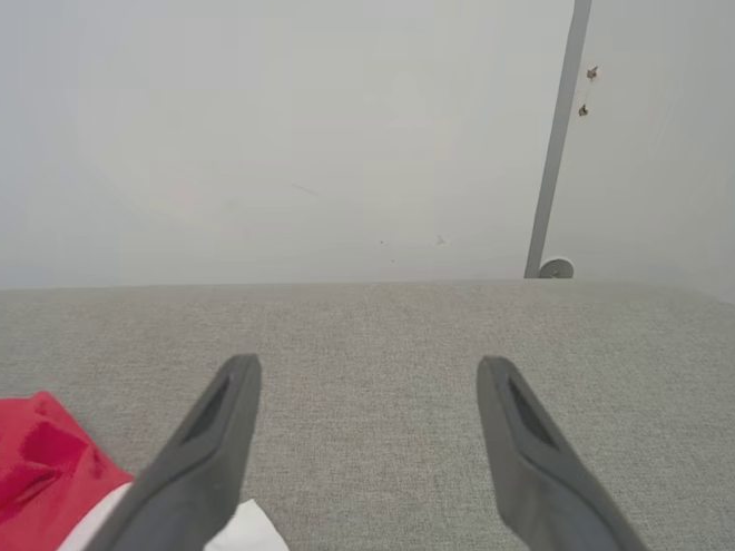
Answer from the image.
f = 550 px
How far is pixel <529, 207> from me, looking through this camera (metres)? 0.58 m
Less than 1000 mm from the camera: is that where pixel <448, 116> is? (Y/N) Y
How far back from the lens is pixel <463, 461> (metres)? 0.27 m
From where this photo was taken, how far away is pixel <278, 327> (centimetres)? 37 cm
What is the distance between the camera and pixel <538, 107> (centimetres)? 53 cm
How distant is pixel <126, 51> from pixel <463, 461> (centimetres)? 45 cm
